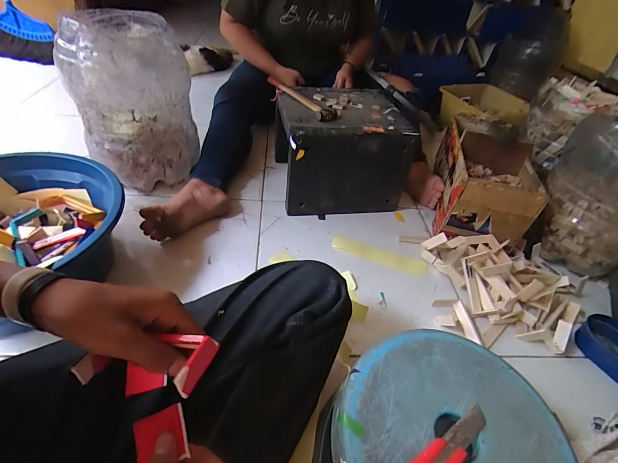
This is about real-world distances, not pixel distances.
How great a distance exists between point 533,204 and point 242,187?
644 millimetres

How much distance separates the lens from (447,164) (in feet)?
2.66

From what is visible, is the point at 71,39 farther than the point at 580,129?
No

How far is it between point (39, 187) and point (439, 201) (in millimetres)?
840

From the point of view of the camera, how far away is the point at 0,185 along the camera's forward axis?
2.035 feet

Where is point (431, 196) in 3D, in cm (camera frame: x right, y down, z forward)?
(29.7, -8.5, 80.4)

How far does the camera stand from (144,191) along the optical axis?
774mm

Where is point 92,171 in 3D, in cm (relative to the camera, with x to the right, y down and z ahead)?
(-40.8, -11.3, 62.3)

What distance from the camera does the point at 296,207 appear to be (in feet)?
2.49

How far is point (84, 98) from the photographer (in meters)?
0.63

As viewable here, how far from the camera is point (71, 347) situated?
0.35 m

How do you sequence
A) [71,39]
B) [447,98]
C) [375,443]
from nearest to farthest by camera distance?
[375,443] → [71,39] → [447,98]

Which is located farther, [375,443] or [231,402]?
[231,402]

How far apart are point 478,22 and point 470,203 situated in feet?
3.29

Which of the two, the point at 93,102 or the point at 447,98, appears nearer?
the point at 93,102

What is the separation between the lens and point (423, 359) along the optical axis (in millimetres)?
369

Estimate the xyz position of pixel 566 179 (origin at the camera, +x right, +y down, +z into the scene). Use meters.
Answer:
(0.540, -0.109, 0.694)

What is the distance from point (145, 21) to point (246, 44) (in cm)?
34.8

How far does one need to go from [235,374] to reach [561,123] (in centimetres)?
89.6

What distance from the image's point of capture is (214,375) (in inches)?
13.80

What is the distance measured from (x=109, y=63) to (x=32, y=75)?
1372mm

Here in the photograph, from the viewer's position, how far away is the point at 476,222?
69.3 cm

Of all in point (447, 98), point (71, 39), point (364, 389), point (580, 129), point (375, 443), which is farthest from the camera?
point (447, 98)
